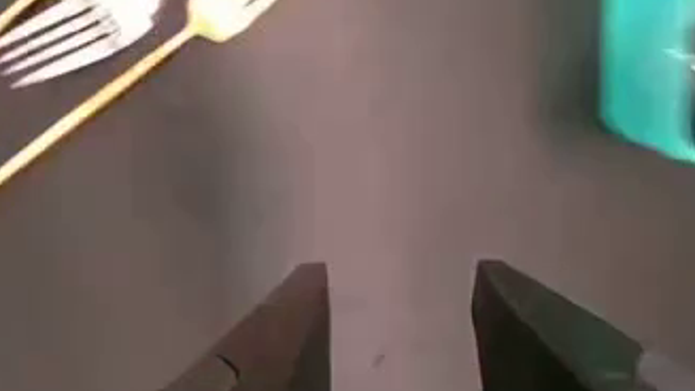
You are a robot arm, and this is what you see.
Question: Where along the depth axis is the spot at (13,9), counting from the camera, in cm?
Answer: approximately 27.2 cm

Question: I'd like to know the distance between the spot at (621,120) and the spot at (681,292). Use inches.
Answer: approximately 4.1 in

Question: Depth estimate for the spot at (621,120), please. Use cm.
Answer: approximately 32.0 cm

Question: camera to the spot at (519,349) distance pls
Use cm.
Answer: approximately 8.5 cm

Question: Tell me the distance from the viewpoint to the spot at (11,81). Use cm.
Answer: approximately 27.8 cm

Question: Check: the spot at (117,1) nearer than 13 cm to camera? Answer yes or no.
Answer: no

